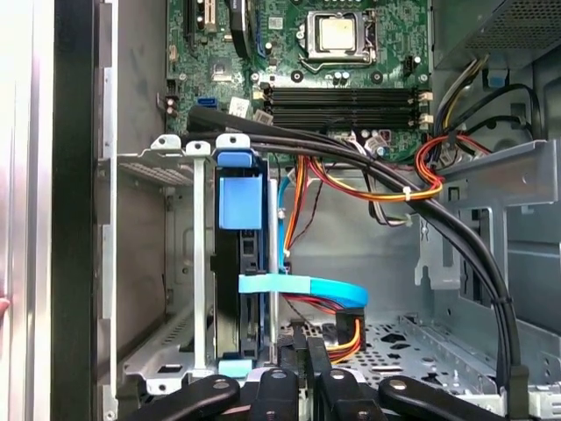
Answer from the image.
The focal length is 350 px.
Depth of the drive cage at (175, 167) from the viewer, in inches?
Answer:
Roughly 8.5in.
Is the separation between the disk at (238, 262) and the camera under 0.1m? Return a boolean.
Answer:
False
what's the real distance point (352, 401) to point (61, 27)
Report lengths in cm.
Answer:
Somewhere around 19.4cm.
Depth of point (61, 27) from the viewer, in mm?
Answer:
It's 159mm away.
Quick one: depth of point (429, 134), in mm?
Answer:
Roughly 314mm.
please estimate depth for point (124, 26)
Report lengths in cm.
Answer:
Somewhere near 22.9cm.
